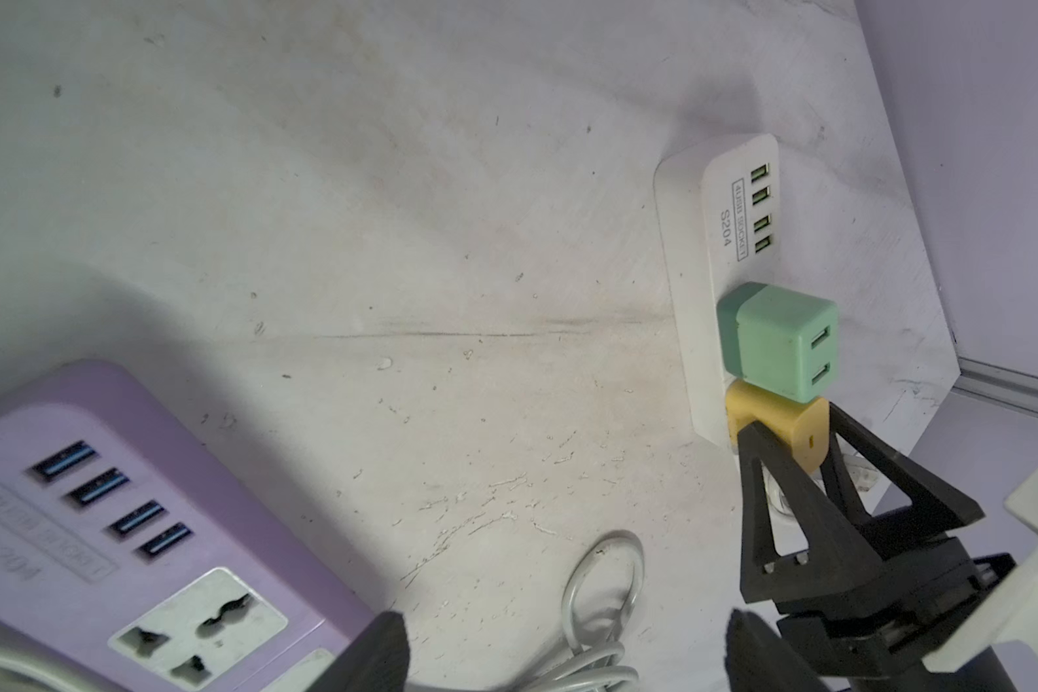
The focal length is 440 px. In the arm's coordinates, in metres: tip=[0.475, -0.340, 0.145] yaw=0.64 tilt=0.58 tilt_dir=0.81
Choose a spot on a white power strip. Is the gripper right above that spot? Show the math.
White power strip: pixel (703, 272)
Spot straight below the gripper: (425, 424)
Error right in the image ≈ 0.135 m
Error up in the image ≈ 0.052 m
Image right, in the arm's axes = (cos(yaw), sin(yaw)) = (cos(0.64), sin(0.64)) = (0.802, 0.597)
Image up, in the arm's axes = (-sin(yaw), cos(yaw)) = (-0.597, 0.802)
Move = error right × image right + error up × image up = 0.135 × (0.802, 0.597) + 0.052 × (-0.597, 0.802) = (0.077, 0.122) m
New position = tip + move = (0.475, -0.340) + (0.077, 0.122) = (0.552, -0.218) m
Length of the move = √(0.077² + 0.122²) = 0.144 m
Lined up (within 0.02 m)? 0.144 ≥ 0.02, so no
